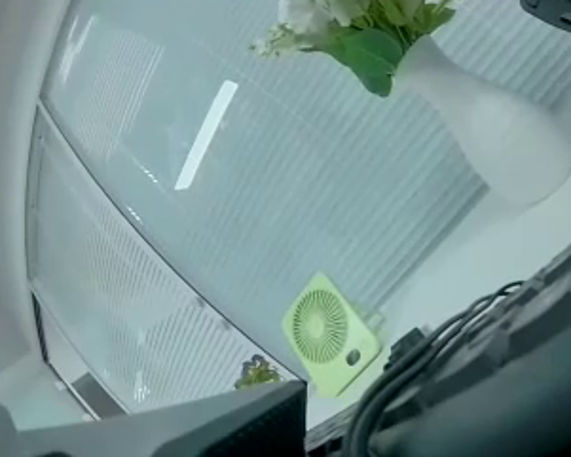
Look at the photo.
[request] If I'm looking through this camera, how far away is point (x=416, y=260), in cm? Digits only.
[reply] 52
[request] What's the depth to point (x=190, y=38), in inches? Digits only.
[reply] 27
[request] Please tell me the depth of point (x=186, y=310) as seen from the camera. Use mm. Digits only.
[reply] 862
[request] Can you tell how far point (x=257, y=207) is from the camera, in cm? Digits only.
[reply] 67
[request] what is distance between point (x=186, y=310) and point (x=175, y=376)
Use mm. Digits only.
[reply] 335
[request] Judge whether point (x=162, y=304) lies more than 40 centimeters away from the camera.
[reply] yes
